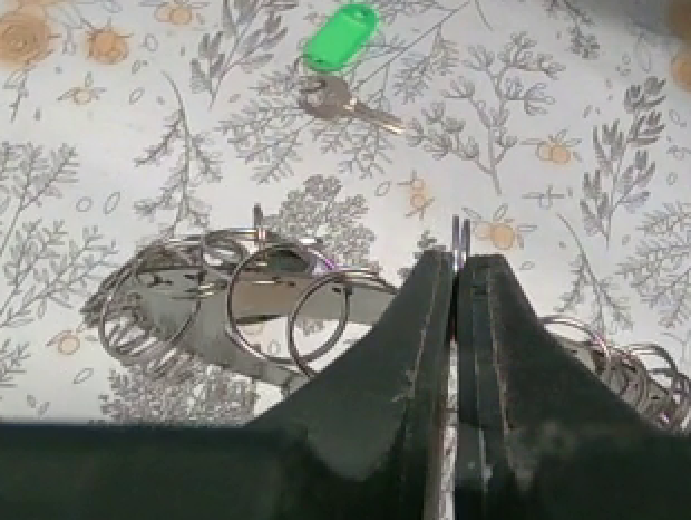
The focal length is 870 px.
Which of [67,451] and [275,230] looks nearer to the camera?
[67,451]

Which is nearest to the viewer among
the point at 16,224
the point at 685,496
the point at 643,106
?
the point at 685,496

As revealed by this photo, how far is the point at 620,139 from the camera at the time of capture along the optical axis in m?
0.437

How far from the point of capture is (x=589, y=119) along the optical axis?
44.0 centimetres

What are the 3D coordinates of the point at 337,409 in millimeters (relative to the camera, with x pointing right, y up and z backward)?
(0, -14, -83)

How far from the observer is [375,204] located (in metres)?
0.408

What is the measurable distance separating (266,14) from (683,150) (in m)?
0.230

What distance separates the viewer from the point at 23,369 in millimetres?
365

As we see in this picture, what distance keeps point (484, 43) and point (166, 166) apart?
0.176 metres

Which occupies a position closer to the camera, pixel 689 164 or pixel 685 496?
pixel 685 496

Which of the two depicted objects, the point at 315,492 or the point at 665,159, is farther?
the point at 665,159

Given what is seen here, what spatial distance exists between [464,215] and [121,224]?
6.05 inches

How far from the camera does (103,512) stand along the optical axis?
3.4 cm

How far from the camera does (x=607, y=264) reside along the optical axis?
0.409m

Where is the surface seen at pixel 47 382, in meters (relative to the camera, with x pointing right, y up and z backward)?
(-0.114, -0.047, -0.365)

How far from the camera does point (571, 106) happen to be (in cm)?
44.1

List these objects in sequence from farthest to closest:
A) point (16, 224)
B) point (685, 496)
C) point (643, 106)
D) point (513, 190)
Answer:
point (643, 106) → point (513, 190) → point (16, 224) → point (685, 496)

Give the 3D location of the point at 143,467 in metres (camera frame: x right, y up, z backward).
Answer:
(-0.007, -0.008, -0.035)

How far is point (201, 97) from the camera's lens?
420 millimetres

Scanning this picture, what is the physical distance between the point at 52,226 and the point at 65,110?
58 millimetres

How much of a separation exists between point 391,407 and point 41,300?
1.049ft

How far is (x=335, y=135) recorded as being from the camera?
420mm

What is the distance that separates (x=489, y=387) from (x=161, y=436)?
56 mm
